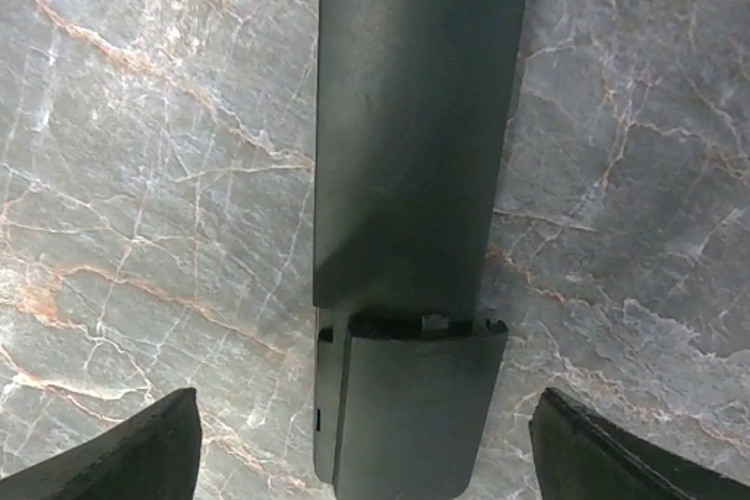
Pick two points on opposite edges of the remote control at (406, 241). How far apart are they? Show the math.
Physical size ≈ 3.8 cm
Edges: (314, 239), (486, 244)
Size in pixels = √((486 - 314)² + (244 - 239)²) = 172 px
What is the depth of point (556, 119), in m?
0.132
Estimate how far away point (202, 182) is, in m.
0.147
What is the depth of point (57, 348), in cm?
17.5
